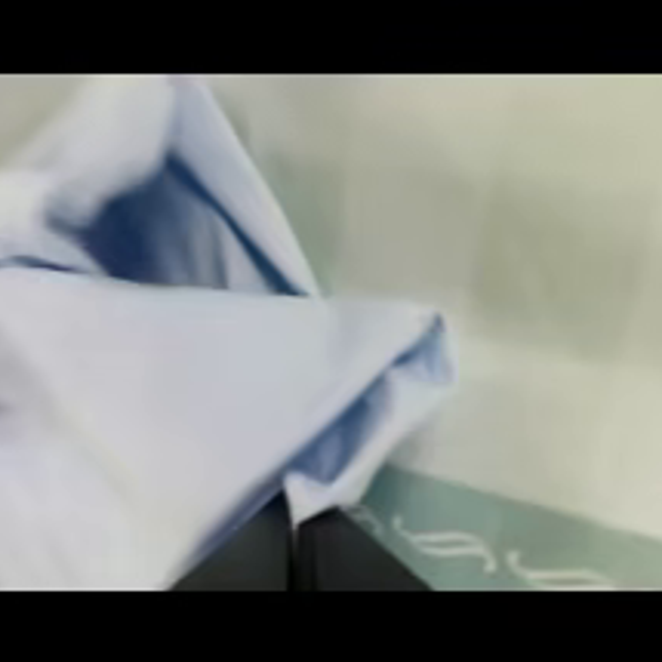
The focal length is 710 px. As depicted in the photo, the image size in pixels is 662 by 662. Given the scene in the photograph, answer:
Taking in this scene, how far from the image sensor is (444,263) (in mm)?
204

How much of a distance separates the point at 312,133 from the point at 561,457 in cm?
11.8

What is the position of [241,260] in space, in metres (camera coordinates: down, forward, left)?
(-0.022, 0.222, 0.028)

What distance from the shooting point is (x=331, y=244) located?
0.216 metres

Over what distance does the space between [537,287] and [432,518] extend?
7.5cm

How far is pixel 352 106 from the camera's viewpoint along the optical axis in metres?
0.204

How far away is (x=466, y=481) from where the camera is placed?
0.685ft

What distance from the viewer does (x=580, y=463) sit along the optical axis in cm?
19.7

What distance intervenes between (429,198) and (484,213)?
1.7 centimetres

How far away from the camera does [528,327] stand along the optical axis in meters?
0.197

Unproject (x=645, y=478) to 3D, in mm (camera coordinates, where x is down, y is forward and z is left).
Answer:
(39, 191, -83)

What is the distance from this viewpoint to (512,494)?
204 millimetres

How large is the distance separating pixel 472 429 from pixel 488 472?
13 millimetres

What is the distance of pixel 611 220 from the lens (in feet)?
0.600

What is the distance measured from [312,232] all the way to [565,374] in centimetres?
8.4

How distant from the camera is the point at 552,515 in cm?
20.1

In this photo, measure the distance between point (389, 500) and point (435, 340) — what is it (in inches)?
2.06

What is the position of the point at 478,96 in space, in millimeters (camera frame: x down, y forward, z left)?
(-61, 191, -38)
